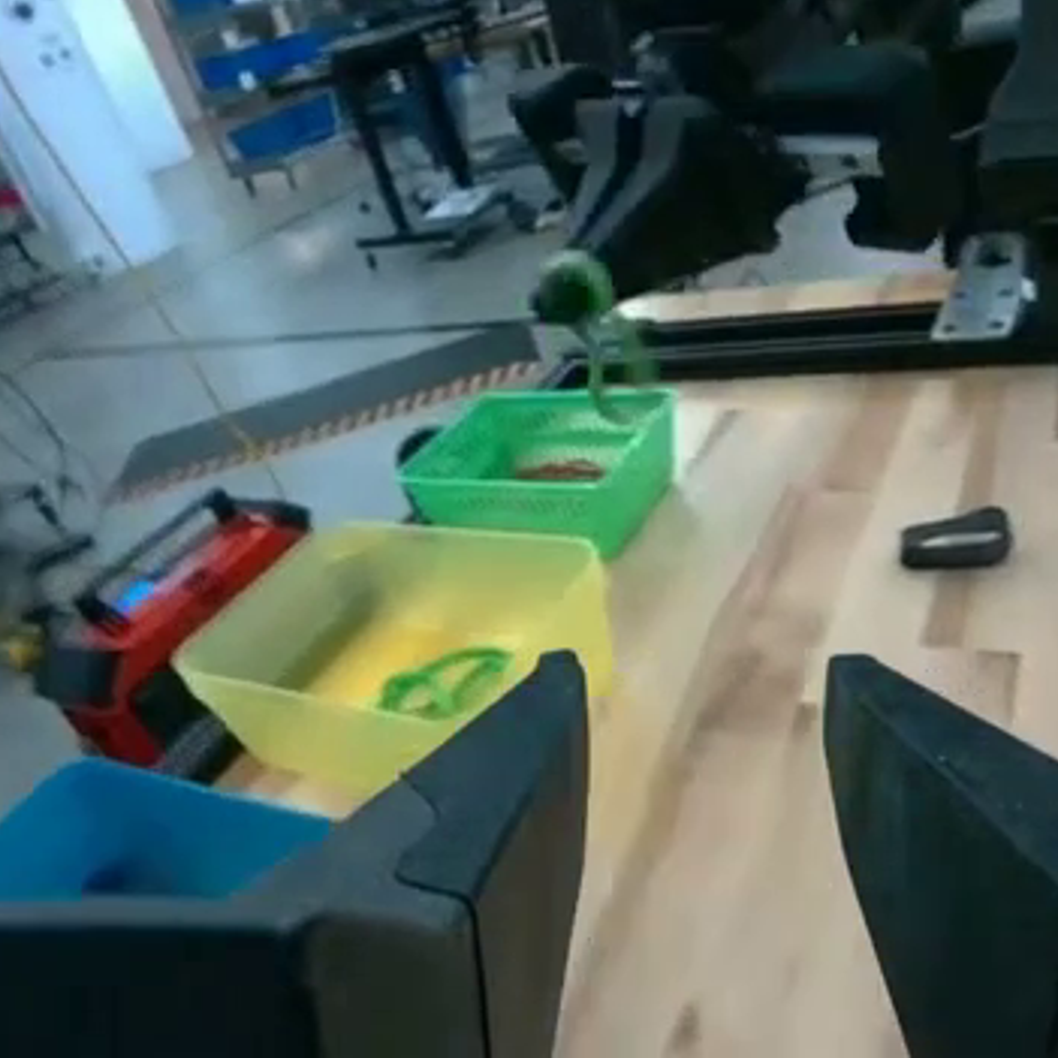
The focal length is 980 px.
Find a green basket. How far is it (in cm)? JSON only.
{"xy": [522, 429], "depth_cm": 66.8}
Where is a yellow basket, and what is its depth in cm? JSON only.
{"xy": [387, 595], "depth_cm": 55.6}
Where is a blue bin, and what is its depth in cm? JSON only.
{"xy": [119, 830], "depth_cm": 42.2}
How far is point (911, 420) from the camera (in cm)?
61.1
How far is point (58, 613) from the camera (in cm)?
252.1
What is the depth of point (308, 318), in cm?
431.9
